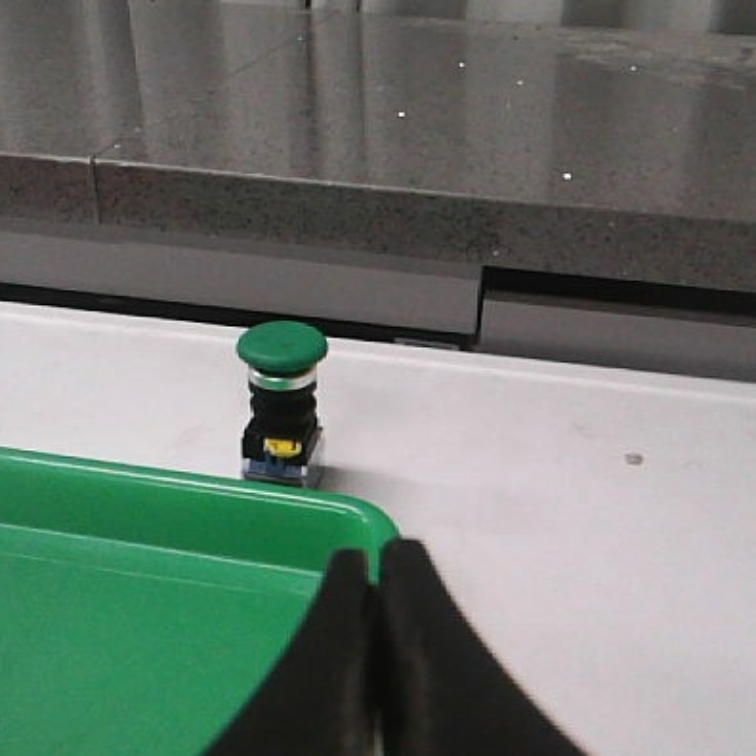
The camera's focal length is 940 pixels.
[request] Is the green button near (283, 348) to the gripper's left or to its right? Answer in a sentence.
[reply] Aligning the TCP with the green button near (283, 348) requires a shift to the left.
[request] In the gripper's camera frame: up or down to point at the green tray near (12, 638)? Answer in a sentence.
[reply] Per the wrist feed, pointing the jaws at the green tray near (12, 638) needs a move down.
[request] how much do we shift the wrist sideways to center the fingers on the green tray near (12, 638)
Answer in a sentence.
[reply] Lining my fingers up with the green tray near (12, 638) takes a sideways move of 13.4 centimetres to the left.
[request] how much further does the gripper need to advance to be level with the green button near (283, 348)
Answer in a sentence.
[reply] The forward offset of the green button near (283, 348) from the gripper's fingertips along the approach axis is 26.9 centimetres.
[request] Given the gripper's current pointing direction, how far ahead of the fingertips is the green tray near (12, 638)? Answer in a sentence.
[reply] In the pointing direction, the distance still to close between the jaws and the green tray near (12, 638) is 18.8 centimetres.
